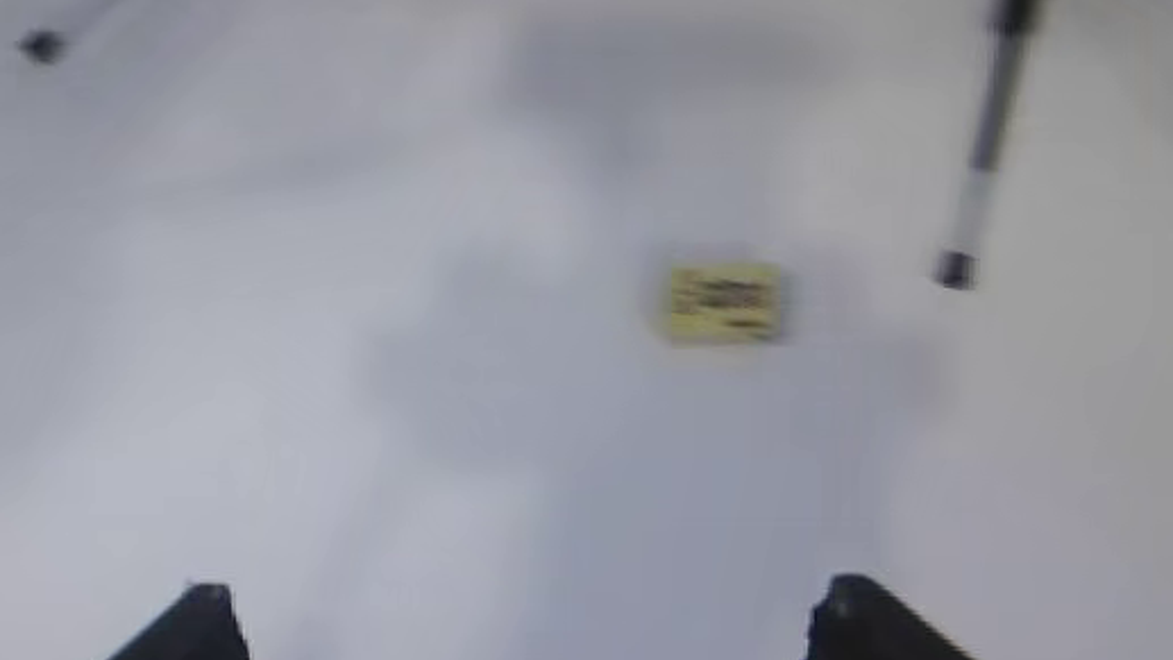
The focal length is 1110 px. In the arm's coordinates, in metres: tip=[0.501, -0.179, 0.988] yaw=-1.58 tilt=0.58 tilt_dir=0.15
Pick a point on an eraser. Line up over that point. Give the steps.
Eraser: pixel (724, 302)
Where the gripper would land: (580, 570)
Offset right in the picture ≈ 0.043 m
Offset up in the picture ≈ 0.075 m
Picture right, in the arm's axes = (cos(yaw), sin(yaw)) = (cos(-1.58), sin(-1.58)) = (-0.009, -1.000)
Picture up, in the arm's axes = (-sin(yaw), cos(yaw)) = (1.000, -0.009)
Move = offset right · picture right + offset up · picture up = 0.043 · (-0.009, -1.000) + 0.075 · (1.000, -0.009) = (0.075, -0.044) m
Goal = tip + move = (0.501, -0.179) + (0.075, -0.044) = (0.576, -0.223) m
Distance to move = √(0.075² + (-0.044)²) = 0.087 m
Lined up before the move (within 0.02 m)? 0.087 ≥ 0.02, so no
